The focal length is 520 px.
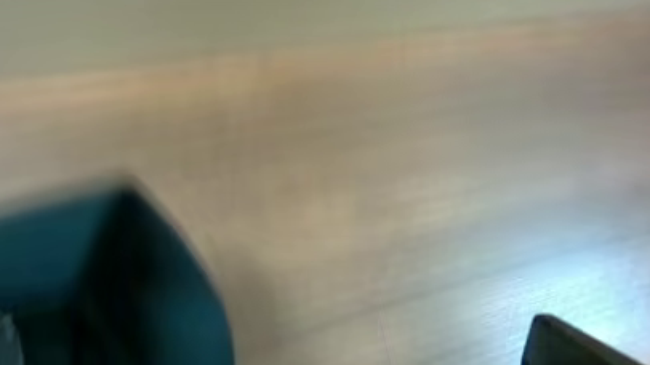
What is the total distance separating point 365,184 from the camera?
40.6 cm

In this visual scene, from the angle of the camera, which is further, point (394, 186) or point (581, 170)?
point (581, 170)

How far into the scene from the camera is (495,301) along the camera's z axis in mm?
392

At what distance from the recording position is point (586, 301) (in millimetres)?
412

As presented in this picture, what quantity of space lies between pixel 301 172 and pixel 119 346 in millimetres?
174

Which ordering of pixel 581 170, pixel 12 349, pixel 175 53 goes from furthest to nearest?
1. pixel 581 170
2. pixel 175 53
3. pixel 12 349

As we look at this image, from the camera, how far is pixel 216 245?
353 millimetres

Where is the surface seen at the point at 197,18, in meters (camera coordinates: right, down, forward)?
(-0.096, -0.123, 0.378)

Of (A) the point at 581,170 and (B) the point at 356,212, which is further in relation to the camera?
(A) the point at 581,170

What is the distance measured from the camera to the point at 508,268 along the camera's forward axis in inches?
16.02

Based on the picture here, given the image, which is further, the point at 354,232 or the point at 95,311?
the point at 354,232

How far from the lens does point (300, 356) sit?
1.108 ft

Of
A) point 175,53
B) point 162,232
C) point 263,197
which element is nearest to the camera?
point 162,232

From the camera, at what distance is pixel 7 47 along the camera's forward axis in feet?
1.10

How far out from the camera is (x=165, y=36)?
1.260ft

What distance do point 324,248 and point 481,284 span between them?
0.12m

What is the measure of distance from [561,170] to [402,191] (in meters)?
0.15

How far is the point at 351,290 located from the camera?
1.200 ft

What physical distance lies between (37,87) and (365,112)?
0.26 metres

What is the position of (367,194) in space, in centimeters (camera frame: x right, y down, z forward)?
(3.1, 0.9, 40.2)

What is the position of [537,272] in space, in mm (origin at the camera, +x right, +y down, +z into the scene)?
(159, 68, 412)

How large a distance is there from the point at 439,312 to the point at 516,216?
110 millimetres
